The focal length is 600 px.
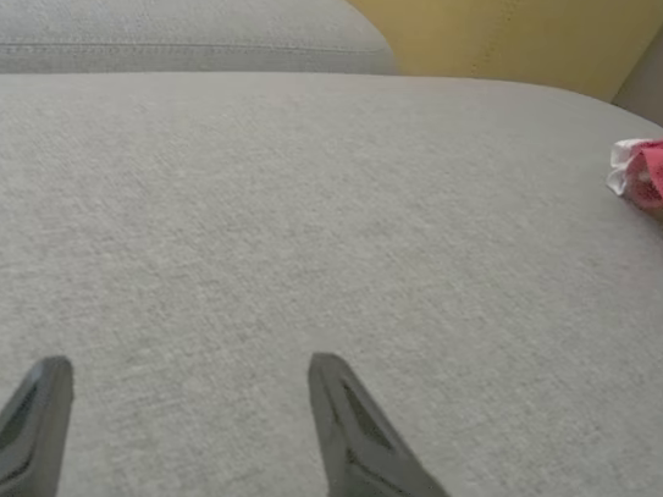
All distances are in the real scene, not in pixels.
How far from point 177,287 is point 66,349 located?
0.04m

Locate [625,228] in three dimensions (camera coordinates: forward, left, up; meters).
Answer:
(0.314, -0.133, 0.007)

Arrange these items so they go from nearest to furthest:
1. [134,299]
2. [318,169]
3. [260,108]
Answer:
[134,299] → [318,169] → [260,108]

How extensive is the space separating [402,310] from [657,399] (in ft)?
0.28

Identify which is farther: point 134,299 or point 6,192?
point 6,192

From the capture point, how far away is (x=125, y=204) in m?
0.19

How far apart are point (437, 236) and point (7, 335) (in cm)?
16.2

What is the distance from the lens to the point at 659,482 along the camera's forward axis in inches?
7.07

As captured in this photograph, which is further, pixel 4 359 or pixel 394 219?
pixel 394 219

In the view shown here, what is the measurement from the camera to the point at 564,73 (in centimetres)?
76.0

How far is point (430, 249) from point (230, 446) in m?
0.12

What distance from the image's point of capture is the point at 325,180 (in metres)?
0.25

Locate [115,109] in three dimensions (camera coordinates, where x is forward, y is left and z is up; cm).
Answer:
(26.0, 9.5, 6.3)

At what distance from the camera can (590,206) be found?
0.32 meters

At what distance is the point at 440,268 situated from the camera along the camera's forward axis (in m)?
0.22

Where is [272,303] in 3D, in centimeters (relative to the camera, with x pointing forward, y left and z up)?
(17.7, 1.7, -1.6)

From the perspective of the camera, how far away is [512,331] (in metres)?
0.21

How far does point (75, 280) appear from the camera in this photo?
0.16 metres

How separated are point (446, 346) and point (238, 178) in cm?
9.8

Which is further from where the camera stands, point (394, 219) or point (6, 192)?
point (394, 219)

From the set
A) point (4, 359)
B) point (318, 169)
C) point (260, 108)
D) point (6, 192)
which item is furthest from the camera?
point (260, 108)

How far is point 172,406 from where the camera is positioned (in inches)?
5.30

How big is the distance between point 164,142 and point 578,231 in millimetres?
183
